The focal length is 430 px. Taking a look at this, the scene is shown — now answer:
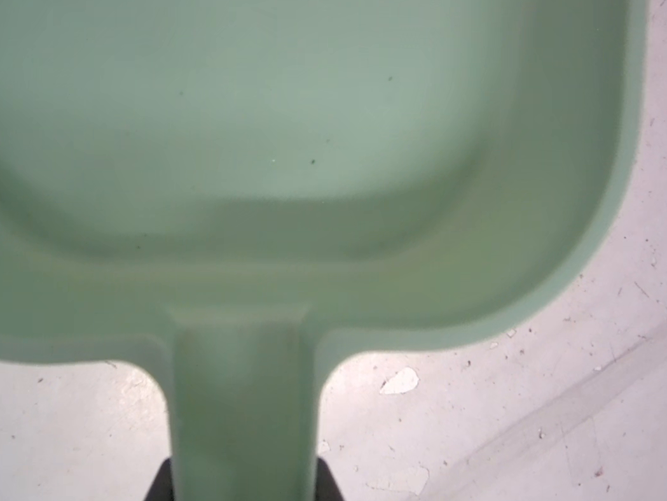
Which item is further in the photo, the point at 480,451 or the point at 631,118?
the point at 480,451

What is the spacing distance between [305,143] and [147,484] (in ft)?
0.499

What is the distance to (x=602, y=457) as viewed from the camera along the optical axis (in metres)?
0.259

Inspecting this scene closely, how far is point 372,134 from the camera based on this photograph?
0.102 meters

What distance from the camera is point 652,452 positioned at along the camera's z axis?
271mm

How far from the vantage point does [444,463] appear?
8.78 inches

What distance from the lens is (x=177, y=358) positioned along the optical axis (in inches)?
2.78

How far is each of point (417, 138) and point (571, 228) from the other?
0.035 metres

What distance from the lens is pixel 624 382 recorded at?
0.256 meters

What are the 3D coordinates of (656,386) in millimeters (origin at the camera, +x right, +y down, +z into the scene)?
(163, 65, 264)

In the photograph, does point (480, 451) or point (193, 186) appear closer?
point (193, 186)

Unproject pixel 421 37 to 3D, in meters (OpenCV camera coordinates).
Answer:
(0.018, -0.044, 0.100)

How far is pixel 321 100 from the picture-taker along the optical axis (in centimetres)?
9.8

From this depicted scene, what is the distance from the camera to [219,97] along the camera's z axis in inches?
3.62

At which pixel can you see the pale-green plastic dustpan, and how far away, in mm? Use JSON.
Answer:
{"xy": [208, 63], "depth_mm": 90}

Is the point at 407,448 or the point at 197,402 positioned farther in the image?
the point at 407,448

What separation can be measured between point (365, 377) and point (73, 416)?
0.124 meters

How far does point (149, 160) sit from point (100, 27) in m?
0.028
